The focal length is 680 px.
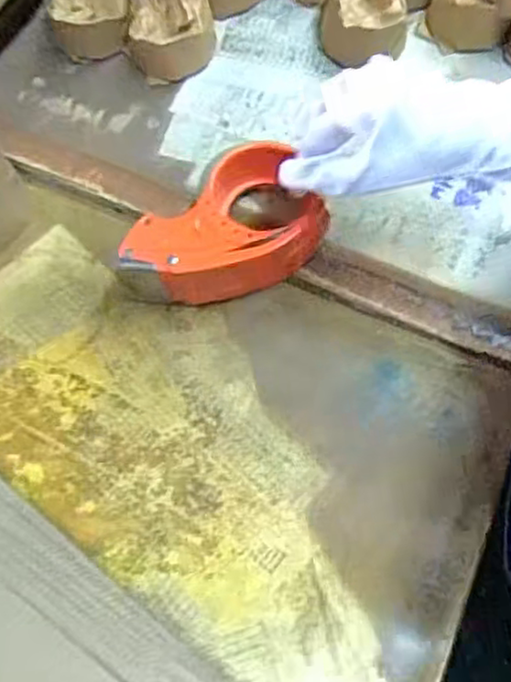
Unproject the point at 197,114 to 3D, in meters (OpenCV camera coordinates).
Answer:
(-0.050, -0.197, 0.589)

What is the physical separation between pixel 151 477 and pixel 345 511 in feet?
0.450

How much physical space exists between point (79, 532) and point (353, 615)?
0.191 m

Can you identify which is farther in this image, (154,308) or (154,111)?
(154,111)

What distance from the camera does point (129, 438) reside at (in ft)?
1.639

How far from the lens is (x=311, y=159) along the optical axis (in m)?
0.434

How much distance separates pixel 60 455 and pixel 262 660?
194 mm

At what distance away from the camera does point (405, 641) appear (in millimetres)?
449

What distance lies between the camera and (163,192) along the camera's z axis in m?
0.569

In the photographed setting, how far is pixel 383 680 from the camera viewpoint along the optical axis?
443 mm

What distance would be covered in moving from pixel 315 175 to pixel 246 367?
0.153m

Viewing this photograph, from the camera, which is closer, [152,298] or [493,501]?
[493,501]

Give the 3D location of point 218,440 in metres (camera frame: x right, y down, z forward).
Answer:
(-0.026, 0.070, 0.495)

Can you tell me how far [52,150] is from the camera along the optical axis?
23.03 inches

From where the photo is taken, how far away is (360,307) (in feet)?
1.714

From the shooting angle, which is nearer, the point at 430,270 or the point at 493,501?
the point at 493,501

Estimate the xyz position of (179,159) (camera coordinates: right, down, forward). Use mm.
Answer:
(-64, -154, 577)

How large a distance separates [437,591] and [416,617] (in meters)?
0.022

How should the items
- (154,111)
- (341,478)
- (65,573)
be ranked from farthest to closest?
(154,111), (341,478), (65,573)

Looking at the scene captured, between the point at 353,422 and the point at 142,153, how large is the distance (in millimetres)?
287

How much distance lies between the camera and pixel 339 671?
447 mm

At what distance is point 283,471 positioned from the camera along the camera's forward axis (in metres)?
0.488

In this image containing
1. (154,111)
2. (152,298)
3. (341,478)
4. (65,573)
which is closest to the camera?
(65,573)
